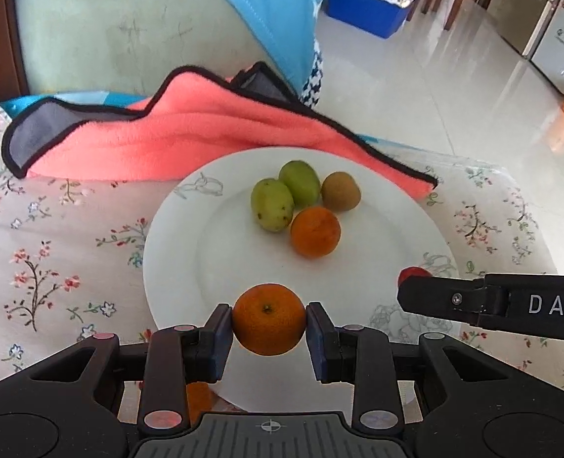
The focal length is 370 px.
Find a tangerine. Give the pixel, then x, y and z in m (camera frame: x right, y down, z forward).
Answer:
(269, 319), at (-0.005, 0.035, 0.138)

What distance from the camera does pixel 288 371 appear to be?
0.596 feet

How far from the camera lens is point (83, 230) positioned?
0.723ft

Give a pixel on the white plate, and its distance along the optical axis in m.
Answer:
(173, 272), 0.203 m

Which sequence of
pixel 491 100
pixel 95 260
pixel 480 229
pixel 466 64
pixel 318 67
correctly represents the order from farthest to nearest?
pixel 466 64, pixel 491 100, pixel 318 67, pixel 480 229, pixel 95 260

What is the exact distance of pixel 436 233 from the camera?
258mm

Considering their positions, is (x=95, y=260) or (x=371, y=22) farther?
(x=371, y=22)

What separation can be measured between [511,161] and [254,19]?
1152mm

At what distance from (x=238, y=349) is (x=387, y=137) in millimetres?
903

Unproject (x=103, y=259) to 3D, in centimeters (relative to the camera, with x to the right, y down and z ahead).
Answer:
(-11.1, 1.9, 21.0)

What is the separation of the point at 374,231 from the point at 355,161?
0.07 metres

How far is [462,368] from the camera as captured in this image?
0.08m

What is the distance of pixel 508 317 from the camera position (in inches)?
4.16

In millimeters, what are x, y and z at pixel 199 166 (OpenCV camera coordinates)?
(-61, -46, 266)

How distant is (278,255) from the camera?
23.3 cm

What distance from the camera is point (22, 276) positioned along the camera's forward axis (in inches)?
7.38

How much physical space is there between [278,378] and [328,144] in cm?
19.6

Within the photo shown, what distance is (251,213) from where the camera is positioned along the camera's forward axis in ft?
0.82

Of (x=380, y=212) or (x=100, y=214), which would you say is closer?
(x=100, y=214)
